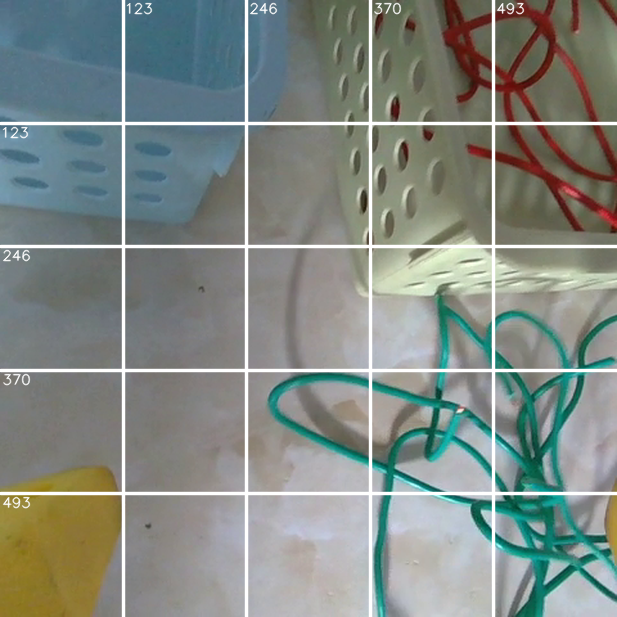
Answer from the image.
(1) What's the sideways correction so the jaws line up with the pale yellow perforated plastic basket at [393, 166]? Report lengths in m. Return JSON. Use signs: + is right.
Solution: {"right_m": 0.009}
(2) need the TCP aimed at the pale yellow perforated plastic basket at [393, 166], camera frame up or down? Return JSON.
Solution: {"result": "up"}
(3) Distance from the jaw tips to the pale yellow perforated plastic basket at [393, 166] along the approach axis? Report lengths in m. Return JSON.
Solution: {"result_m": 0.092}
